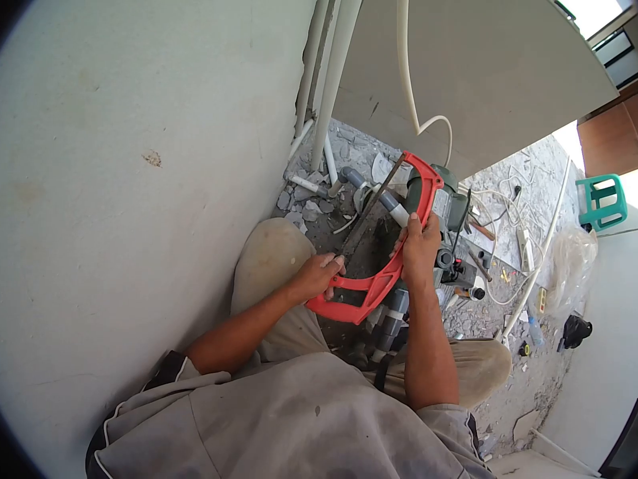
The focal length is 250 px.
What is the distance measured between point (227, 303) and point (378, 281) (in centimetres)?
36.8

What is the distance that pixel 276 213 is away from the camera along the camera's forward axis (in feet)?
2.602

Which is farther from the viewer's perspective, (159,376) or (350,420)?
(159,376)

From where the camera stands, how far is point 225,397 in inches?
9.20

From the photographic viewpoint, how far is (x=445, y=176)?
0.606 m

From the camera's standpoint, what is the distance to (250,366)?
15.75 inches

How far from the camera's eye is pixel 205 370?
1.001 feet

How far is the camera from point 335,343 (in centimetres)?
78.8

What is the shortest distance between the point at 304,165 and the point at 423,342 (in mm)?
650

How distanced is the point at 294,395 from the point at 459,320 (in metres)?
0.852

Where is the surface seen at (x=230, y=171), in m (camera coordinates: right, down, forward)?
(-0.118, -0.088, 0.302)

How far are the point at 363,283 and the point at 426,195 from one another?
21.6 cm

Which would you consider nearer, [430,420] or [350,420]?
[350,420]

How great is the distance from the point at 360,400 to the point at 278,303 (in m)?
0.220

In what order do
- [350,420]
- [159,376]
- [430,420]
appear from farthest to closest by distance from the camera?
1. [430,420]
2. [159,376]
3. [350,420]

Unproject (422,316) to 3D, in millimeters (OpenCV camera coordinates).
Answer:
(170, 129, 368)

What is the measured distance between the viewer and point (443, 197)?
0.603 meters

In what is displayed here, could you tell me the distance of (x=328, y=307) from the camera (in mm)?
488

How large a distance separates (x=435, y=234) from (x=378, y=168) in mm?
501

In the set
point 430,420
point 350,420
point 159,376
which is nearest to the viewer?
point 350,420

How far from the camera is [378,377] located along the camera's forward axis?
1.493 feet

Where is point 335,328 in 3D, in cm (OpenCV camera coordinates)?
(5.2, 30.2, 79.7)
